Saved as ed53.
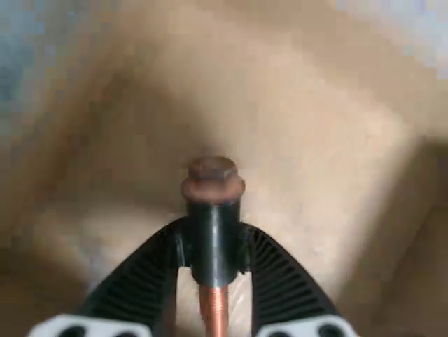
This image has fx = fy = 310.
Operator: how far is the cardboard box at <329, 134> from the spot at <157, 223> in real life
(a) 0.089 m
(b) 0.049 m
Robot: (a) 0.089 m
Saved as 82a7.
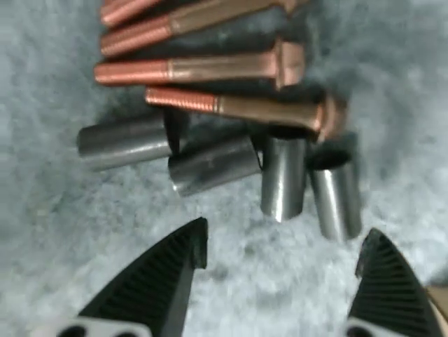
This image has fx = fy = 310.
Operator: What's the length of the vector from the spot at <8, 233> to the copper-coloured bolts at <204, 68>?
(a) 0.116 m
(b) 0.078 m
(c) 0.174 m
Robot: (a) 0.116 m
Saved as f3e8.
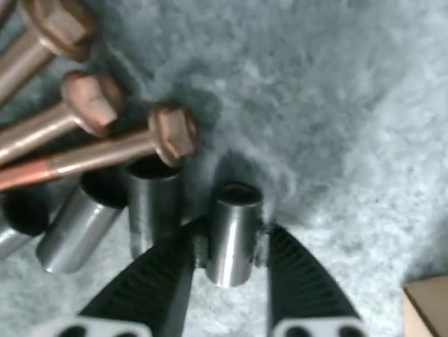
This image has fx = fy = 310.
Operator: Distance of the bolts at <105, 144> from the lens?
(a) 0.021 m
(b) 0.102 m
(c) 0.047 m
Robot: (b) 0.102 m
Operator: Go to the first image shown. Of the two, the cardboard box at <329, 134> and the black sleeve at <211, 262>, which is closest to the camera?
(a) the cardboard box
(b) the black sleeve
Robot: (b) the black sleeve
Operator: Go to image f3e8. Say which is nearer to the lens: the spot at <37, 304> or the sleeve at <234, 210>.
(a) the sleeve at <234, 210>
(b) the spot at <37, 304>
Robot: (a) the sleeve at <234, 210>
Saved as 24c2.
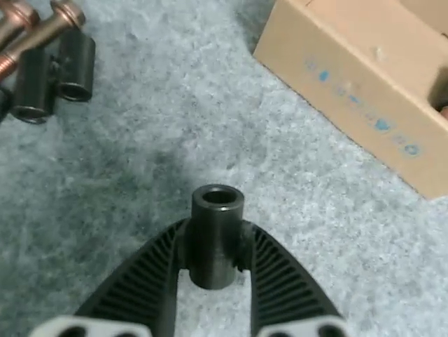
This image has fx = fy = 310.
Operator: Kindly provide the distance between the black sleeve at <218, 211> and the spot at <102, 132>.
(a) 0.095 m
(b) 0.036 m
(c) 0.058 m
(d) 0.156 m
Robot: (a) 0.095 m
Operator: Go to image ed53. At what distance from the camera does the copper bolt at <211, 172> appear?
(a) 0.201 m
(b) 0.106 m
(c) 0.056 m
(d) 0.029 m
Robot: (b) 0.106 m
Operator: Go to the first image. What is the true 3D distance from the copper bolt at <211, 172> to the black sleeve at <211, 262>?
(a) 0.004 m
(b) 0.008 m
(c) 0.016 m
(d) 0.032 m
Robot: (d) 0.032 m
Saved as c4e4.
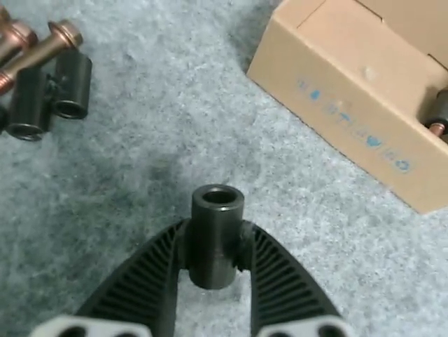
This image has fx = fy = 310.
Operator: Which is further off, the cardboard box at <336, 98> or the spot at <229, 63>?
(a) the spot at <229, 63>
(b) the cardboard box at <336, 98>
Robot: (a) the spot at <229, 63>
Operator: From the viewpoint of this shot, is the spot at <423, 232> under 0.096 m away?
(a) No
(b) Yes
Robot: (a) No
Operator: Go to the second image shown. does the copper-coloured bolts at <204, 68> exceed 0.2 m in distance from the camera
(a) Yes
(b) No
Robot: (b) No
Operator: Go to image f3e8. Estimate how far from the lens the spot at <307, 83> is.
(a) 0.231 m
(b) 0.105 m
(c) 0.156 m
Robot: (b) 0.105 m
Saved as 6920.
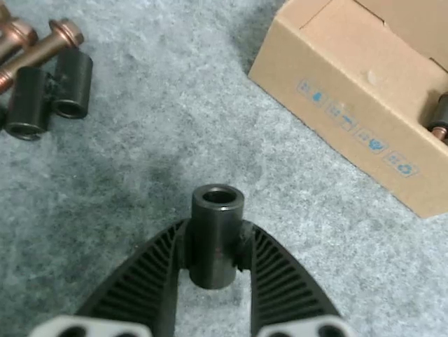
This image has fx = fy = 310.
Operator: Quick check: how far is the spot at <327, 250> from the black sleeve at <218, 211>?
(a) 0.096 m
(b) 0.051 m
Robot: (a) 0.096 m
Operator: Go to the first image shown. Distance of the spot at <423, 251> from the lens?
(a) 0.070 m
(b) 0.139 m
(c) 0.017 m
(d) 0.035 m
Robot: (b) 0.139 m
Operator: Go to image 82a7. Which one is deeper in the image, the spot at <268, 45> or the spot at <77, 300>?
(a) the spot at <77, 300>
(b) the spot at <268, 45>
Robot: (a) the spot at <77, 300>
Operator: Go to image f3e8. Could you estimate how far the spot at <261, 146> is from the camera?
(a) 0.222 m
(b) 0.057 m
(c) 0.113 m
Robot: (c) 0.113 m
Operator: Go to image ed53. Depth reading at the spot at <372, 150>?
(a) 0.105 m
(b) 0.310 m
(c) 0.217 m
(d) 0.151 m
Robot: (d) 0.151 m
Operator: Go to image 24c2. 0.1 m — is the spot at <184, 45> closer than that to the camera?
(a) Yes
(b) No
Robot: (b) No
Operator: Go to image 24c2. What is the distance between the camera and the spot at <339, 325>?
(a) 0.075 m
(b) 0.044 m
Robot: (a) 0.075 m
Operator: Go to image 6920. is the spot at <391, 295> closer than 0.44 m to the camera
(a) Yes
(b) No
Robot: (a) Yes
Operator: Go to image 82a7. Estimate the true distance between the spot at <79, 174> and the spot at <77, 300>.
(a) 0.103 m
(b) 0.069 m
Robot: (b) 0.069 m
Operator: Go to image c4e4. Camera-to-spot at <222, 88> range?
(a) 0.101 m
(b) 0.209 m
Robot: (b) 0.209 m
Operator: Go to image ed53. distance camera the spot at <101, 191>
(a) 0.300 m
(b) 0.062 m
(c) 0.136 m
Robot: (c) 0.136 m
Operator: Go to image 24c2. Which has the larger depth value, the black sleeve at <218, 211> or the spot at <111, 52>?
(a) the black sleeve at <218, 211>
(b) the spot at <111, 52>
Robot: (b) the spot at <111, 52>
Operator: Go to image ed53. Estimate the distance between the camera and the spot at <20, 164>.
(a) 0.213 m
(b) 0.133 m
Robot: (b) 0.133 m
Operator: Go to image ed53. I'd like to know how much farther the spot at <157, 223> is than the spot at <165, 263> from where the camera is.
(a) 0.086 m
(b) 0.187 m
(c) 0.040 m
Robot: (c) 0.040 m
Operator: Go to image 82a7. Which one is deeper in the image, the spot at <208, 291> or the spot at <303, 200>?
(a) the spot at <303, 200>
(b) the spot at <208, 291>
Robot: (b) the spot at <208, 291>
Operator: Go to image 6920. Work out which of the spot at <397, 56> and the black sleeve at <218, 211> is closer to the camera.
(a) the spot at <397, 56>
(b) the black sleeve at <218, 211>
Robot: (b) the black sleeve at <218, 211>
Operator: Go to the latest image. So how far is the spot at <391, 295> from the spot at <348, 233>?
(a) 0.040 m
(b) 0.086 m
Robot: (a) 0.040 m
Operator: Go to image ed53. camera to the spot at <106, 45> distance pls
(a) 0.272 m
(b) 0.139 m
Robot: (b) 0.139 m
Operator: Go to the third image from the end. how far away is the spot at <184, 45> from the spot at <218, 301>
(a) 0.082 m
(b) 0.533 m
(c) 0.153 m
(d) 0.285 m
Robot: (c) 0.153 m
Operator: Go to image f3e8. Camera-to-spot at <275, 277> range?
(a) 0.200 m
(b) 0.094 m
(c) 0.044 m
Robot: (b) 0.094 m
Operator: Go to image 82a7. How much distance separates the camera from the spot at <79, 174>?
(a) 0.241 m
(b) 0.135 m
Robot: (b) 0.135 m
